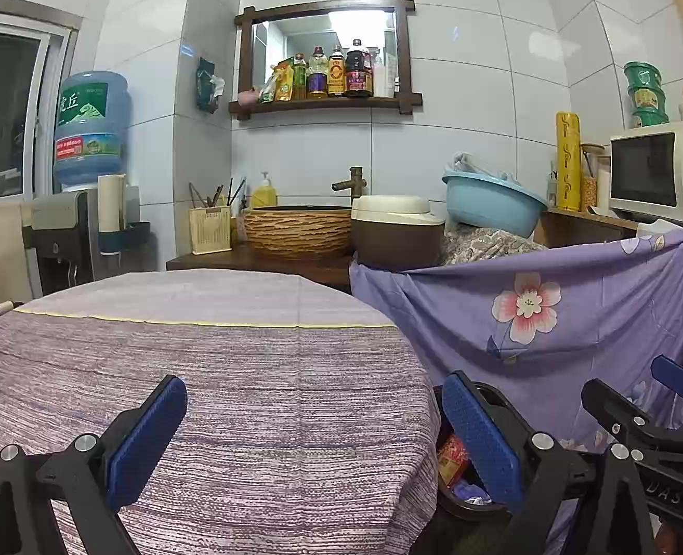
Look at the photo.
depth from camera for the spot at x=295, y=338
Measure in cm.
That's 43.5 centimetres.
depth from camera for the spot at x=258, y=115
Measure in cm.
That's 118.4 centimetres.
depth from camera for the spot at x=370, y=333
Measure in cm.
That's 46.5 centimetres.
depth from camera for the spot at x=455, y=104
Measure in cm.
That's 106.8 centimetres.
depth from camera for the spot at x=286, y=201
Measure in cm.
That's 126.4 centimetres.
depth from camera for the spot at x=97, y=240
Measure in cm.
That's 72.9 centimetres.
